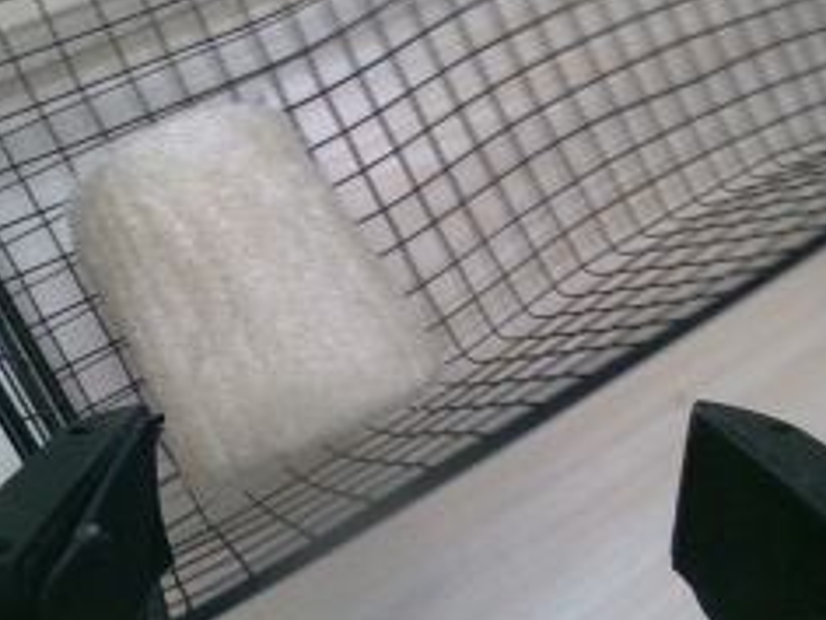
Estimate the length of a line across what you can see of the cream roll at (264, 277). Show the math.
Physical span ≈ 5.6 cm
Edge pixels: (127, 356), (352, 228)
Span in pixels = sqrt((352 - 127)^2 + (356 - 228)^2) = 259 px
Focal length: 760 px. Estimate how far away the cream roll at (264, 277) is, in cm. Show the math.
Distance = focal length * physical span / span in pixels = 760 * 5.6 / 259 = 16.4 cm
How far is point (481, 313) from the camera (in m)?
0.24
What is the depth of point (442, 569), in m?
0.23
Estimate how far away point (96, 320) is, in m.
0.20
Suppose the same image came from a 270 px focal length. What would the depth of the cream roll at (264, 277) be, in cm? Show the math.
Distance = focal length * physical span / span in pixels = 270 * 5.6 / 259 = 5.8 cm
